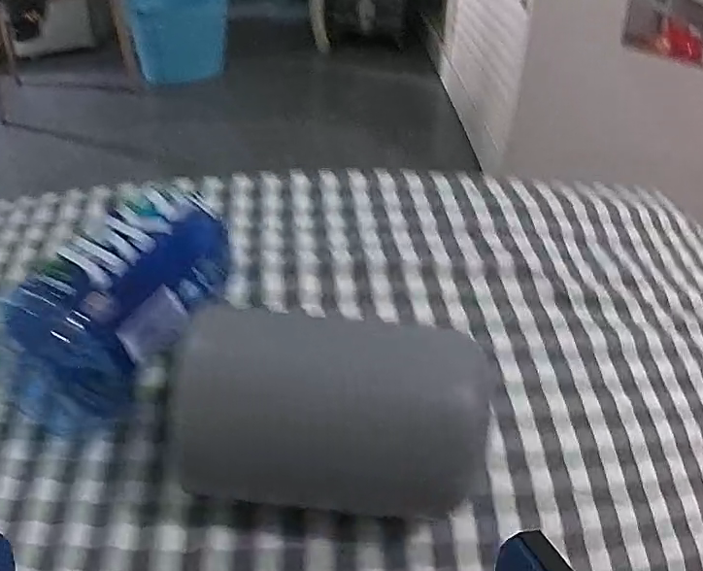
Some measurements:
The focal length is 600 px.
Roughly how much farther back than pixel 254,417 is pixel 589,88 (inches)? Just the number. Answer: 37.1
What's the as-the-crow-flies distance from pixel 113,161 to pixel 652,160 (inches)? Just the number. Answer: 52.5
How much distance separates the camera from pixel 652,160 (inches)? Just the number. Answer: 48.4
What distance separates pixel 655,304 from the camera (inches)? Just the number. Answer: 13.2
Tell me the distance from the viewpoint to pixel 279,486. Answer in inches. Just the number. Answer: 7.5
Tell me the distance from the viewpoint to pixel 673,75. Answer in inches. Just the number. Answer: 42.8
